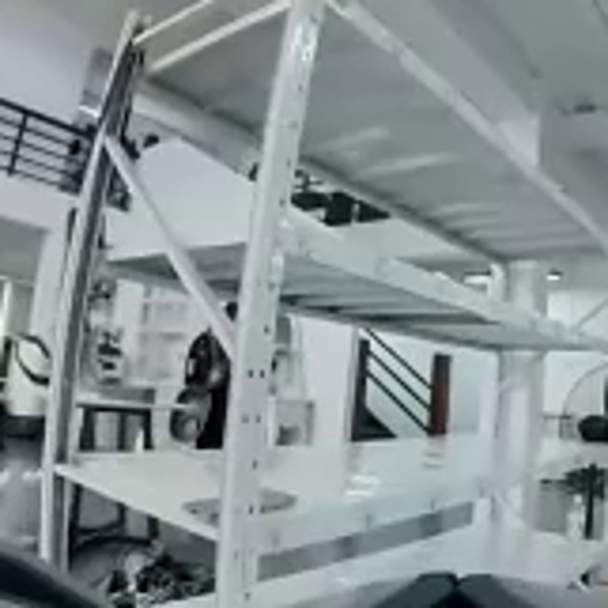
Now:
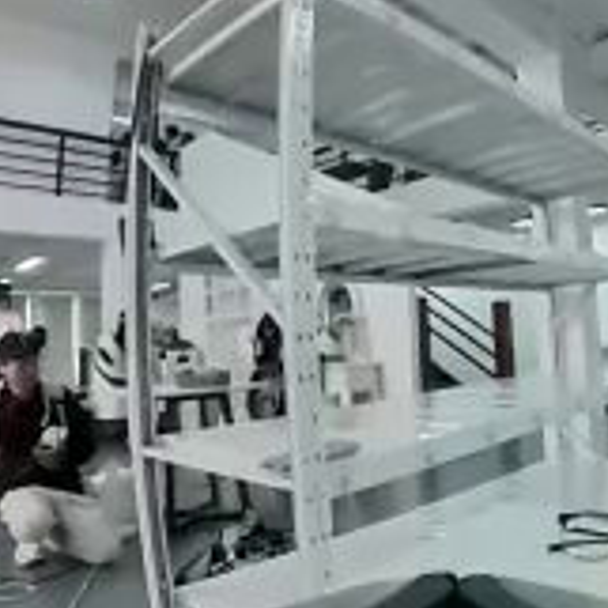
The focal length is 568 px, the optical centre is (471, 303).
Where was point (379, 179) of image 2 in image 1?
[339, 213]
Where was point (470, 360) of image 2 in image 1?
[406, 412]
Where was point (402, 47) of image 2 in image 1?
[399, 81]
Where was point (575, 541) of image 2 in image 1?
out of view
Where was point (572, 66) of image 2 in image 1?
[549, 132]
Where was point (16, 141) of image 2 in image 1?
out of view
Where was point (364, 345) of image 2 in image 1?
[298, 380]
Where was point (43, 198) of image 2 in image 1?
out of view
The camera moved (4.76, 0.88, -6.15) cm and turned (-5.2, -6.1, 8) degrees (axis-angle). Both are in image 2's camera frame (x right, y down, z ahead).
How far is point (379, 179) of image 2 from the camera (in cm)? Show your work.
In image 1: (339, 213)
Lens distortion: small
Without the rotation = (339, 213) rotated by (5.2, 6.1, -8) degrees = (385, 177)
Parallax in x = 385 - 379 = 6 px, too small to triangulate
Depth: about 675.3 cm
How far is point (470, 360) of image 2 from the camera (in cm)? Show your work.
In image 1: (406, 412)
Lens distortion: small
Without the rotation = (406, 412) rotated by (5.2, 6.1, -8) degrees = (479, 363)
Parallax in x = 479 - 470 = 9 px, too small to triangulate
Depth: about 583.9 cm
